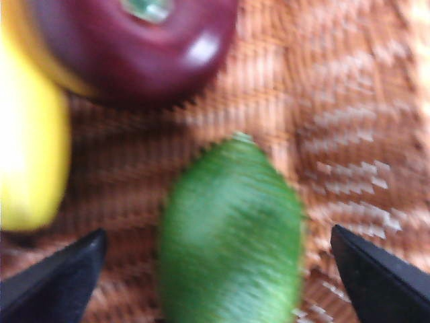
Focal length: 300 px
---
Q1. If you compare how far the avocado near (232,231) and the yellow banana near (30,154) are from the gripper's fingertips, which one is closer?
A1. The avocado.

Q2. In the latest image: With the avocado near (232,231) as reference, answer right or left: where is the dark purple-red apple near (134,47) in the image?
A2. Left.

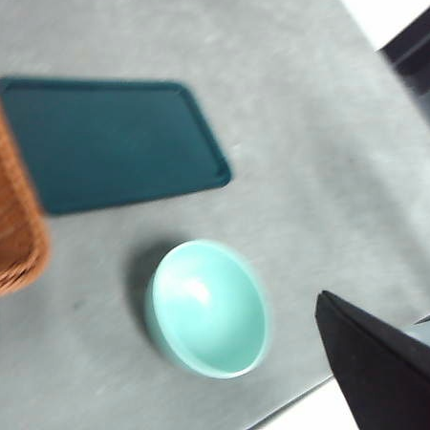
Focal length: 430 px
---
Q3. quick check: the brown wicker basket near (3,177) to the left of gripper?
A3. Yes.

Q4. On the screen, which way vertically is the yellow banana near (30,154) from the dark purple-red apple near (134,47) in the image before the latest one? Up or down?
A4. Down.

